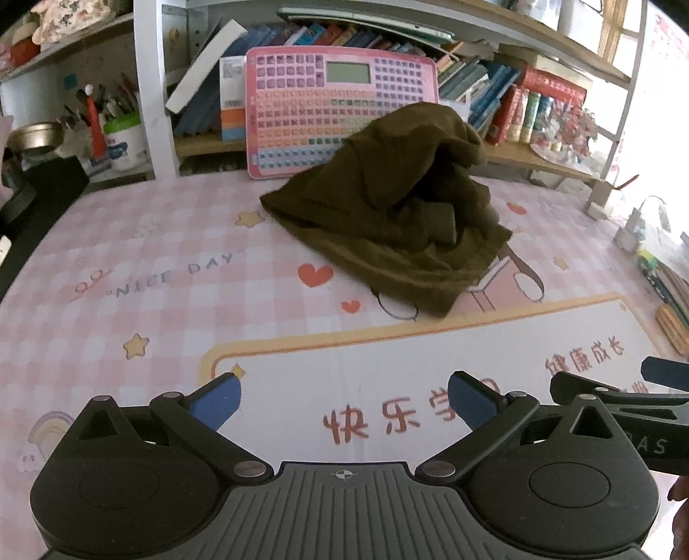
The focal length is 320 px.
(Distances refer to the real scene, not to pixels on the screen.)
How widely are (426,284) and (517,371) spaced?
0.11 meters

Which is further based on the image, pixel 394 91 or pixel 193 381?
pixel 394 91

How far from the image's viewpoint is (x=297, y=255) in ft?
1.04

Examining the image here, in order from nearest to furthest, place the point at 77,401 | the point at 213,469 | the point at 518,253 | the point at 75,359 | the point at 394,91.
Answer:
the point at 213,469 < the point at 77,401 < the point at 75,359 < the point at 518,253 < the point at 394,91

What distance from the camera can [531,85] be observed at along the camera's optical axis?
48.3 centimetres

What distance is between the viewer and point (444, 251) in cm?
32.8

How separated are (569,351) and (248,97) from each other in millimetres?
506

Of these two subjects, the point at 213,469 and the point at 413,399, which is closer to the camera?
the point at 213,469

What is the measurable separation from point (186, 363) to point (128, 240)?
21.1 cm

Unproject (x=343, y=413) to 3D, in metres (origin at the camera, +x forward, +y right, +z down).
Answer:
(0.204, -0.001, 0.077)

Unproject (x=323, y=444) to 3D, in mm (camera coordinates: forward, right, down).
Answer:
(188, -14, 93)

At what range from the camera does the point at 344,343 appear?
246mm

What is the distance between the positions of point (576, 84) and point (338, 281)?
0.72 metres

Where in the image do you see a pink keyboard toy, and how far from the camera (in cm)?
(302, 99), 40.3 cm

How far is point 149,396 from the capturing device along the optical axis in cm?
19.5

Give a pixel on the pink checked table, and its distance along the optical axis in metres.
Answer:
(151, 310), 0.250 metres

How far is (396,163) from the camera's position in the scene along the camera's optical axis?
0.30 m

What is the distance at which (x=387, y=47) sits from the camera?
1.341 ft

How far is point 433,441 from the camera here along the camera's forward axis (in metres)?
0.19
